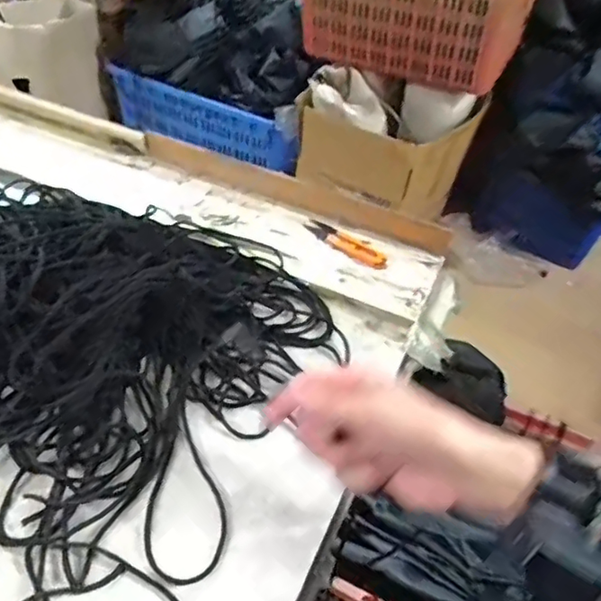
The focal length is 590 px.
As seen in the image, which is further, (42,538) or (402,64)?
(402,64)

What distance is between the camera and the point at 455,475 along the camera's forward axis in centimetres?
34.1

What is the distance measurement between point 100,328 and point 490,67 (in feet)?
4.12

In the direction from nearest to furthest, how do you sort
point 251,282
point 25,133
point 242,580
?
point 242,580, point 251,282, point 25,133

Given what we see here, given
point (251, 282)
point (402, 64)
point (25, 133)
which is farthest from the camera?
point (402, 64)

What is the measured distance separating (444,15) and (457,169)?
1.475 feet

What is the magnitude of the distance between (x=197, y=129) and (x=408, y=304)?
1.29m

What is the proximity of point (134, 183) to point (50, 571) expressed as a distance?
432 millimetres

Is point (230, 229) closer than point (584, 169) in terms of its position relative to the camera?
Yes

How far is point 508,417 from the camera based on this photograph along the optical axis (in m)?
1.01

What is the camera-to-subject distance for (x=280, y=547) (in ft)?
1.28

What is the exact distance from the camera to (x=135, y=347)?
1.561 feet

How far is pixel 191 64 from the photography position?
5.145 feet

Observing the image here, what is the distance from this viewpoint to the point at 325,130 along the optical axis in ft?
4.71

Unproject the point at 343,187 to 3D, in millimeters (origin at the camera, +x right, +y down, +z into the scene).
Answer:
(110, -292, 1521)

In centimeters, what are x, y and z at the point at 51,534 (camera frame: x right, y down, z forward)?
(-16.0, 15.1, 37.9)

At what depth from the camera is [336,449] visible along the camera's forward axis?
358 millimetres

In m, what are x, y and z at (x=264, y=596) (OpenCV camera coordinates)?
(-0.023, 0.185, 0.368)

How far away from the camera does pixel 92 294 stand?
460mm

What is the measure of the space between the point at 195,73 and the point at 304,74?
1.065ft

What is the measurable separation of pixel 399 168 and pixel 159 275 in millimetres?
1024

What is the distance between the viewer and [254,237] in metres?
0.62

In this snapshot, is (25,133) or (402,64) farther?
(402,64)
